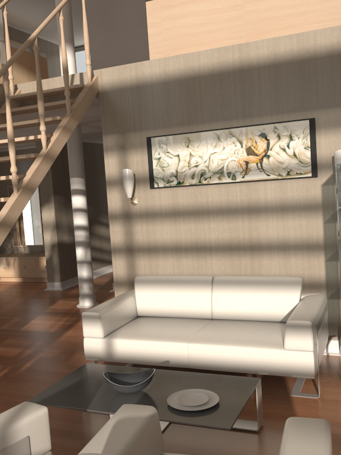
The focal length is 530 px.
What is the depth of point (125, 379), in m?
3.126
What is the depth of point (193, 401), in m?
2.955
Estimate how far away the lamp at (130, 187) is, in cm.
502.8
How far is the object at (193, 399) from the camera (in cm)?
296.4
